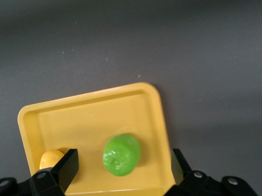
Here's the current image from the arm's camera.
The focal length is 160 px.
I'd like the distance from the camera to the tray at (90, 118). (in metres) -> 0.352 metres
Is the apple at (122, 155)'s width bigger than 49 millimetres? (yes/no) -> yes
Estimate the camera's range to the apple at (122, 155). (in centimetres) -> 27.7 centimetres
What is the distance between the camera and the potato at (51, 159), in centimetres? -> 31.8 centimetres
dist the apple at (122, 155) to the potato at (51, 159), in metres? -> 0.154 metres
